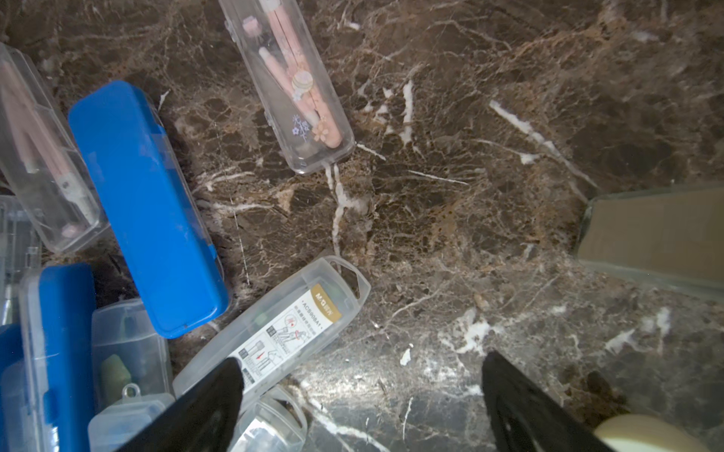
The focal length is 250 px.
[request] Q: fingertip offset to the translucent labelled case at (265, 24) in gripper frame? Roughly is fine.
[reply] 6 cm to the left, 12 cm up and 13 cm forward
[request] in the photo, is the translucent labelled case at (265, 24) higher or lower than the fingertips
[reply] higher
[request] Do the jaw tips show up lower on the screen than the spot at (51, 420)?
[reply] no
